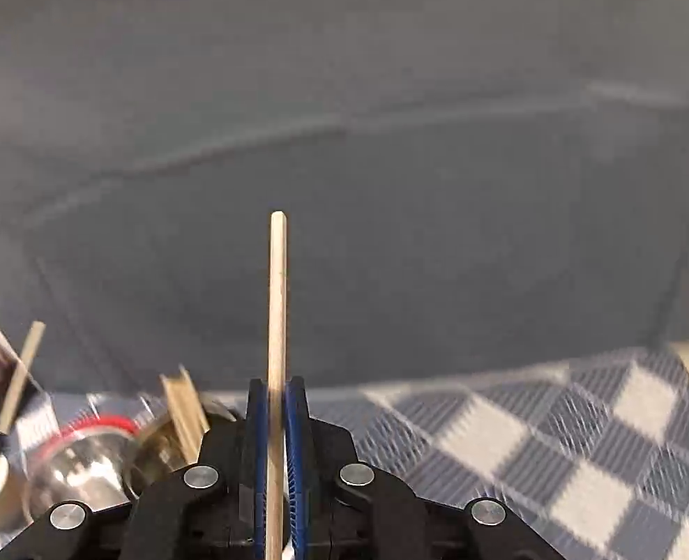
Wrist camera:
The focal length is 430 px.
Question: Answer this for the image: point <434, 401> closer to the camera than point <478, 275>?
Answer: no

Question: What's the range from the camera to point <171, 117>, in inches?
Answer: 12.5 in

Question: Please report how much more distance separates the camera from point <458, 318> than from point <107, 125>. I need it in inches.
Answer: 4.1 in

Question: Distance of point <434, 401> relative to point <107, 125>, in inches?
Answer: 17.5 in

Question: How far into the scene is point <565, 171>, counting from the camera, in inches?
Answer: 12.9 in

Question: In the actual world, point <171, 117> is how far from point <565, 171>, in inches?
Answer: 13.3 in

Question: Measure the straight-line distance from point <458, 318> to point <478, 275>. I need it in inches.
Answer: 2.1 in

Question: i need the depth for point <544, 240>
I need it in inches.
Answer: 14.5 in

